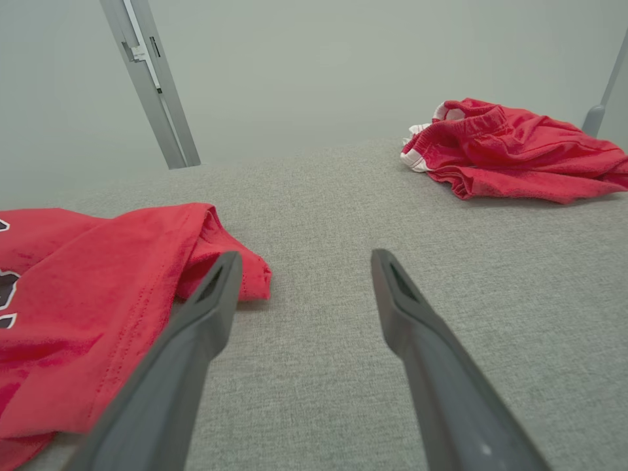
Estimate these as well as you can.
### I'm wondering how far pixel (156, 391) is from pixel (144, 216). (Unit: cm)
18.9 centimetres

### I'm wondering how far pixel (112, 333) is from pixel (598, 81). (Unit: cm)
102.3 centimetres

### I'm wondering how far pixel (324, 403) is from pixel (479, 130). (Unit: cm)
23.4 centimetres

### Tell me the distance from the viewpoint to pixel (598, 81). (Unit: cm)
73.5 centimetres

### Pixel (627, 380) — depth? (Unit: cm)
16.1 centimetres

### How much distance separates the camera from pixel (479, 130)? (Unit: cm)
26.4 centimetres

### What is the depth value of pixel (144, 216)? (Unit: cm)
22.0 centimetres

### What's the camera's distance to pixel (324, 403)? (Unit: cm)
16.2 centimetres

